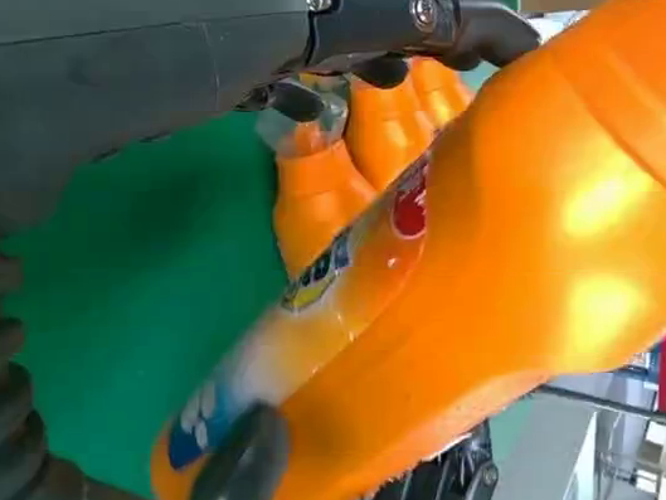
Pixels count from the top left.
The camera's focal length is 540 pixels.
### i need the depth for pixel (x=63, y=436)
Close to 307 mm.

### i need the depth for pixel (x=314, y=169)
Close to 363 mm.

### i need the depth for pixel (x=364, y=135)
Close to 417 mm.

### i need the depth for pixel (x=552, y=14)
Close to 786 mm.

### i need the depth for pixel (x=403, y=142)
Close to 419 mm.

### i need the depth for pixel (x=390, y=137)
Close to 416 mm.

